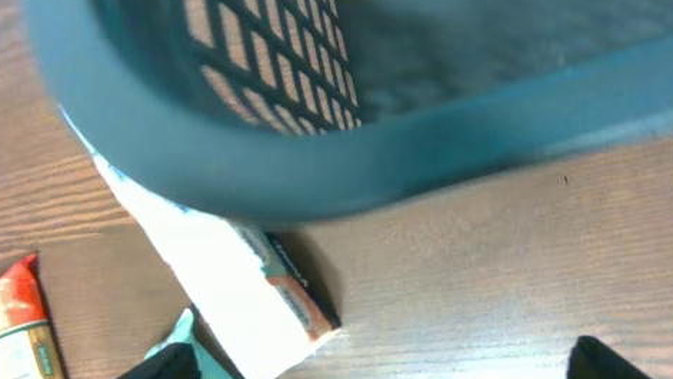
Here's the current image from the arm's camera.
Which one is less deep in the scene, pixel (622, 175) or pixel (29, 375)?

pixel (622, 175)

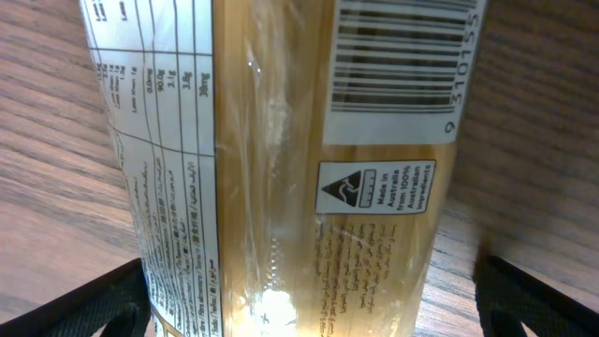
Which one is less deep in the scene, pixel (92, 66) or pixel (297, 266)?

pixel (297, 266)

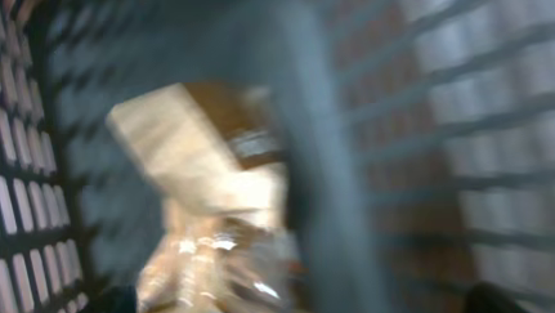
Which one is less deep in the scene, pixel (541, 89) or pixel (28, 183)?

pixel (541, 89)

